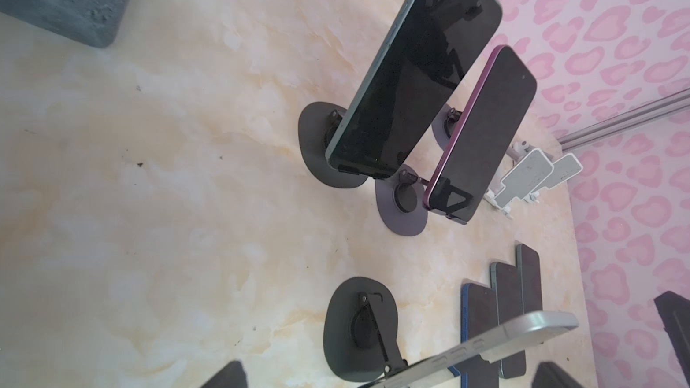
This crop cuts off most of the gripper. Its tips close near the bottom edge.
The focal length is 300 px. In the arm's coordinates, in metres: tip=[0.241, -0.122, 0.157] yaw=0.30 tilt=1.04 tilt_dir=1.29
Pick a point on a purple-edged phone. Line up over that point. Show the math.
Purple-edged phone: pixel (484, 128)
Spot straight below the gripper: (232, 352)
Gap right in the image ≈ 0.153 m
Gap up in the image ≈ 0.172 m
Image right, in the arm's axes = (cos(yaw), sin(yaw)) = (cos(0.30), sin(0.30)) = (0.955, 0.296)
Image up, in the arm's axes = (-sin(yaw), cos(yaw)) = (-0.296, 0.955)
Move = gap right · image right + gap up · image up = 0.153 · (0.955, 0.296) + 0.172 · (-0.296, 0.955) = (0.095, 0.210) m
New position = tip + move = (0.241, -0.122) + (0.095, 0.210) = (0.336, 0.088) m
Length of the move = √(0.095² + 0.210²) = 0.230 m
Lined up to begin with (within 0.02 m)? 0.230 ≥ 0.02, so no
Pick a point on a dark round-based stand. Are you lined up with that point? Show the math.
Dark round-based stand: pixel (360, 334)
Spot straight below the gripper: (232, 352)
Gap right in the image ≈ 0.102 m
Gap up in the image ≈ 0.007 m
Image right, in the arm's axes = (cos(yaw), sin(yaw)) = (cos(0.30), sin(0.30)) = (0.955, 0.296)
Image up, in the arm's axes = (-sin(yaw), cos(yaw)) = (-0.296, 0.955)
Move = gap right · image right + gap up · image up = 0.102 · (0.955, 0.296) + 0.007 · (-0.296, 0.955) = (0.095, 0.037) m
New position = tip + move = (0.241, -0.122) + (0.095, 0.037) = (0.336, -0.085) m
Length of the move = √(0.095² + 0.037²) = 0.102 m
Lined up (within 0.02 m)? 0.102 ≥ 0.02, so no
